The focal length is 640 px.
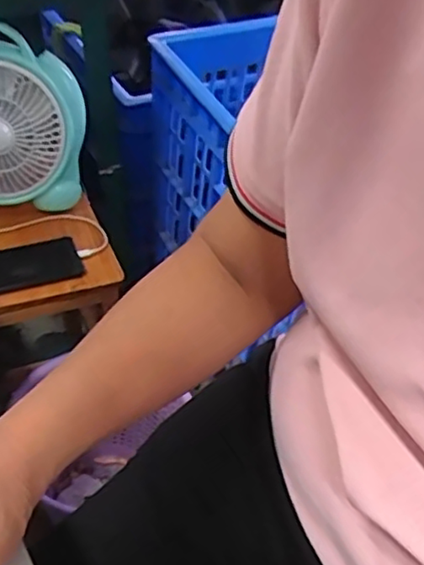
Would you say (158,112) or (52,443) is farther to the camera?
(158,112)

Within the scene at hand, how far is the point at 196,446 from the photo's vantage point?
507 mm

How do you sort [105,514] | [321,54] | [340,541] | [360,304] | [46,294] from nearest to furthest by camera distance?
[321,54] → [360,304] → [340,541] → [105,514] → [46,294]

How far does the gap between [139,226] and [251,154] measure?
946mm

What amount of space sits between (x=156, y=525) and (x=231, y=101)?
84.3cm

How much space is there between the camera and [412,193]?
0.849 ft

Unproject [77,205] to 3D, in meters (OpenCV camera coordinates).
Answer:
(-0.204, -0.114, 0.975)

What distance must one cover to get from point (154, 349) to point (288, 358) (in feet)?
0.299

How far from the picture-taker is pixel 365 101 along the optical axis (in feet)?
0.864

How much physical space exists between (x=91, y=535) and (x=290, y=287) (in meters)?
0.249

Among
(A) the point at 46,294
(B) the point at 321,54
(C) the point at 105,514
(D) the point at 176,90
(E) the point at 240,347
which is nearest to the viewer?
(B) the point at 321,54

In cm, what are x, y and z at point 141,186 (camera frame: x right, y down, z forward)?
(-13.4, -17.8, 123.0)

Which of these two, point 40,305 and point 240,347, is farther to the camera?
point 40,305

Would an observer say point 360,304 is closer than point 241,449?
Yes

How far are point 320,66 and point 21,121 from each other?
0.696m

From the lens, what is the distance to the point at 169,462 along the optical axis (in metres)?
0.500

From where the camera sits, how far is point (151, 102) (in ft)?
3.521

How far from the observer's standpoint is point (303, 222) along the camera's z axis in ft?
1.000

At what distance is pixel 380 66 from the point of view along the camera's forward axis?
255mm

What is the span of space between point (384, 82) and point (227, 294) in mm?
169

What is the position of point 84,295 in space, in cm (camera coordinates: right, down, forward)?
(-17.6, 1.9, 86.9)

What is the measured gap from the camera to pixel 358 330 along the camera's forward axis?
0.299m

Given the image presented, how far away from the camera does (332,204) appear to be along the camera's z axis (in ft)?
0.949
